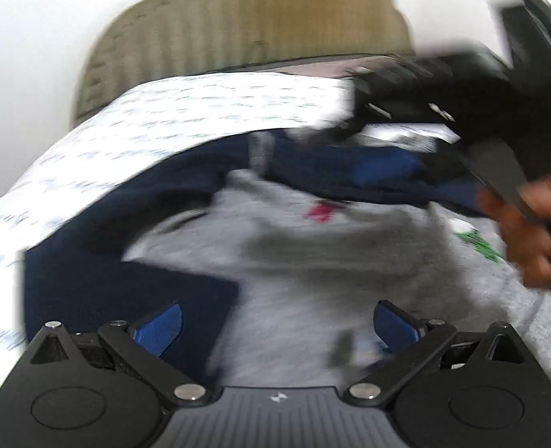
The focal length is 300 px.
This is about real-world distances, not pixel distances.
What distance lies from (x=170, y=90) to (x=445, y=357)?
67.7cm

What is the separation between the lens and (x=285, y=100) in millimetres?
519

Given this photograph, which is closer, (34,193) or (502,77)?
(502,77)

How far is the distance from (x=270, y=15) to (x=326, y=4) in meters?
0.350

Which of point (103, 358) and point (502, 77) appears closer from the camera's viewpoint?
point (103, 358)

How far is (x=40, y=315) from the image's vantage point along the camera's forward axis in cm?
14.4

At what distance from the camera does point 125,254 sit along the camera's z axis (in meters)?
0.205

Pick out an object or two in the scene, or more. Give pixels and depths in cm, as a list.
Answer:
- grey small garment (321,246): 22.4 cm

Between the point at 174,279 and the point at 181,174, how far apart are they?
12.4 centimetres

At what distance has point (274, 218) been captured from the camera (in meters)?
0.247

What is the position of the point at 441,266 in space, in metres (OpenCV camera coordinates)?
(0.130, 0.033, 0.207)

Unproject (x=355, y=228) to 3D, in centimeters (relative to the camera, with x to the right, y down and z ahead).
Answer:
(6.6, 0.4, 24.0)

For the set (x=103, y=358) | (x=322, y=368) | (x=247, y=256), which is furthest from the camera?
(x=247, y=256)

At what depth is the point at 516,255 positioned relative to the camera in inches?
5.00

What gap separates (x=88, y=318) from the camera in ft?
0.476

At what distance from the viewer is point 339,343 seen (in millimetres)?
162

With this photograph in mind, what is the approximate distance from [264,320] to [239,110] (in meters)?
0.394

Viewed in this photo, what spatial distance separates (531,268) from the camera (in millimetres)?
113
